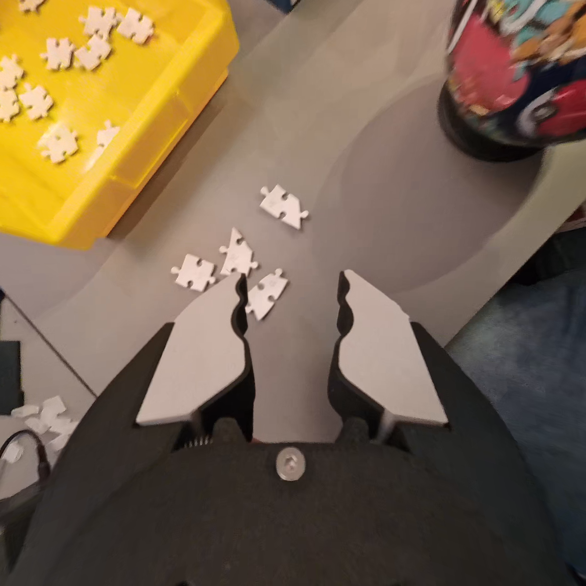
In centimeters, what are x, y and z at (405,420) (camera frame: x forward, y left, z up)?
(6.0, -2.8, -3.1)

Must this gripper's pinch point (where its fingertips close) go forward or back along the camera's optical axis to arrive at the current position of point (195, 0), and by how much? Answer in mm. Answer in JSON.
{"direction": "forward", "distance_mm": 30}

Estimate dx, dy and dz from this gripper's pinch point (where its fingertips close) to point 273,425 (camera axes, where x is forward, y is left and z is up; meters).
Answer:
(0.059, 0.016, -0.119)

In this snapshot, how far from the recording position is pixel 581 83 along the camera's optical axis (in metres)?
0.109

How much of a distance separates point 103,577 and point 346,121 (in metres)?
0.263

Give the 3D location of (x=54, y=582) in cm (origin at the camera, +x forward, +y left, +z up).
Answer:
(3.6, 3.5, -4.3)

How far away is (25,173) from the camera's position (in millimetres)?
226

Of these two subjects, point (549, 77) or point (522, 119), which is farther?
point (522, 119)

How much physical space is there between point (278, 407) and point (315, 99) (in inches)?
10.32

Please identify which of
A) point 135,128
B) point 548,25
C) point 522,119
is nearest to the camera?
point 548,25

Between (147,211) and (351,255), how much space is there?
188 millimetres

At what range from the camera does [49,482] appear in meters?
0.050

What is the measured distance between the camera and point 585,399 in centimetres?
17.1

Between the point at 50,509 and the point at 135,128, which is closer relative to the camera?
the point at 50,509

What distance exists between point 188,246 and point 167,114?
0.318 feet

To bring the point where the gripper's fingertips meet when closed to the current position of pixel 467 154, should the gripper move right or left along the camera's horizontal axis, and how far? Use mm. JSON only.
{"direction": "right", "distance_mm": 137}

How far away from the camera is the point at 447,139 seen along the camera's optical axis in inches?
7.70

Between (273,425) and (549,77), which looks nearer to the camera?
(549,77)

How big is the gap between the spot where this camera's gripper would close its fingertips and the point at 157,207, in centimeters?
16.3

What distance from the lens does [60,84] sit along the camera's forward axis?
0.238 meters

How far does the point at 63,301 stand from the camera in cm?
23.1

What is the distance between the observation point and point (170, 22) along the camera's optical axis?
0.211 m

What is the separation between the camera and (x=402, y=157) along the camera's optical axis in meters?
0.200

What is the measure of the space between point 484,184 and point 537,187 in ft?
0.121

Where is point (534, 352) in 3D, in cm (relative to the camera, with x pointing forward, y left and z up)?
(18.4, -18.1, -4.4)

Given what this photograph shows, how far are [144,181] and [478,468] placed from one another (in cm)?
25.4

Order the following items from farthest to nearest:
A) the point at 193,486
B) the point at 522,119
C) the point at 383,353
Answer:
1. the point at 522,119
2. the point at 383,353
3. the point at 193,486
